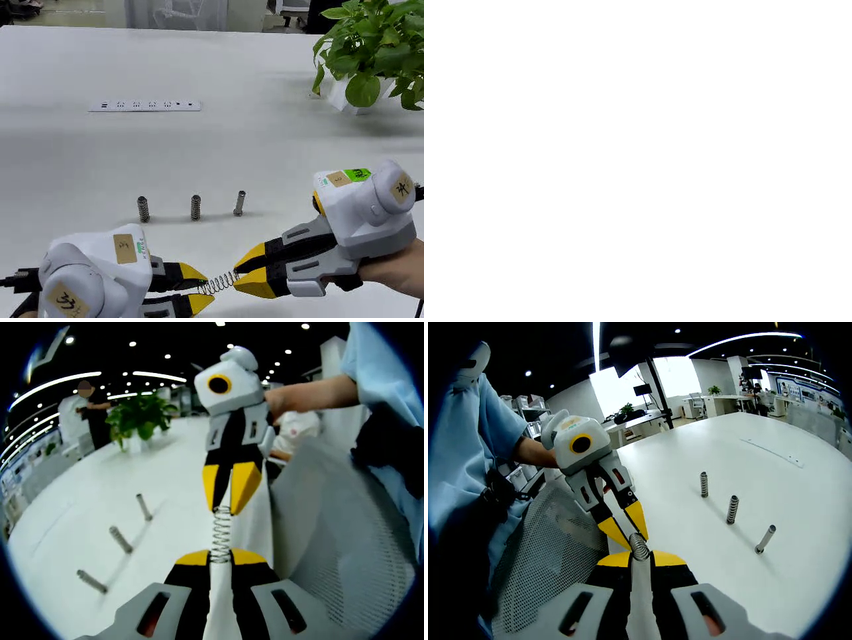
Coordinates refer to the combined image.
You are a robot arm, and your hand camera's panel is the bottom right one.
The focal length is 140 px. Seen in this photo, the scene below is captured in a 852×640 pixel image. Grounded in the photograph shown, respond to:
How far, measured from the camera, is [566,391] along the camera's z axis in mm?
3254

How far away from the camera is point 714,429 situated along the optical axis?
2.040ft

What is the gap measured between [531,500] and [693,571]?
312 millimetres

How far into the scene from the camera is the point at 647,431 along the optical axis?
2.809m

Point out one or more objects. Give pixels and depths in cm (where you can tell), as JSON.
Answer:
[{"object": "bare pin", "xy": [765, 539]}, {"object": "mesh chair seat", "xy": [541, 561]}, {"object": "spring", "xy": [638, 548], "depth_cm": 12.4}]

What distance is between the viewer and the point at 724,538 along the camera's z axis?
0.191 m

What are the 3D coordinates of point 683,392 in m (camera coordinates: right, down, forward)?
(1.460, -3.303, 3.972)

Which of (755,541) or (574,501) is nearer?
(755,541)

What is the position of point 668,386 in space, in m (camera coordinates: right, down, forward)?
(0.891, -3.392, 3.824)

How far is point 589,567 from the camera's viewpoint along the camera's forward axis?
21.3 cm

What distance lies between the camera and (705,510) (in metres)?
0.254

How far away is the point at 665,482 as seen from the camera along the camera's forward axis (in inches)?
14.61

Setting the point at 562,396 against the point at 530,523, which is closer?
the point at 530,523

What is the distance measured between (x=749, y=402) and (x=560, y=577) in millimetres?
4423

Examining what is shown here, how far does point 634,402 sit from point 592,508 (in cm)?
462.3

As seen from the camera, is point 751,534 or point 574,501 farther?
point 574,501

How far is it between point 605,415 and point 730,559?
4645 mm

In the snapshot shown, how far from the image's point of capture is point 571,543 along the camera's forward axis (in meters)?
0.224
